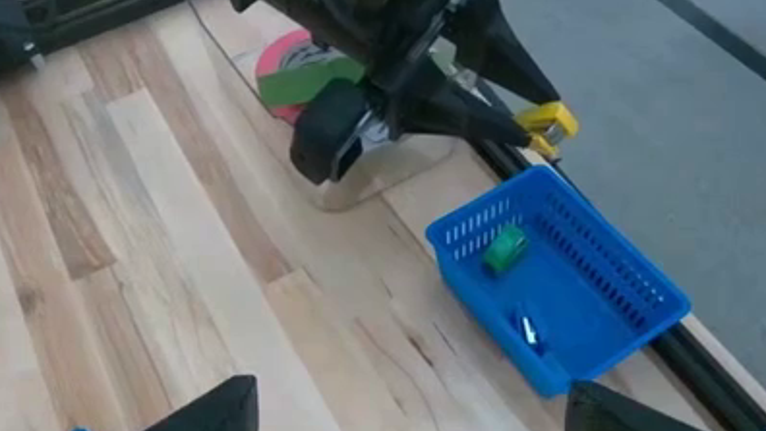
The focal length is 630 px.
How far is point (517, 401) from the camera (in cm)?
44.5
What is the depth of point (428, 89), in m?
0.338
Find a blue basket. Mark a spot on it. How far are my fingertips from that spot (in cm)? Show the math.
Where the fingertips would meet: at (416, 403), depth: about 10.9 cm
Blue basket: at (600, 302), depth: about 47.5 cm
Forward = object depth - fingertip depth = 47.5 - 10.9 = 36.6 cm
Right of the fingertips: about 17.5 cm
Down from the fingertips: about -1.4 cm
Distance = sqrt(forward^2 + right^2 + down^2) = sqrt(36.6^2 + 17.5^2 + (-1.4)^2) = 40.6 cm
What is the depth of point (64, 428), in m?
0.450
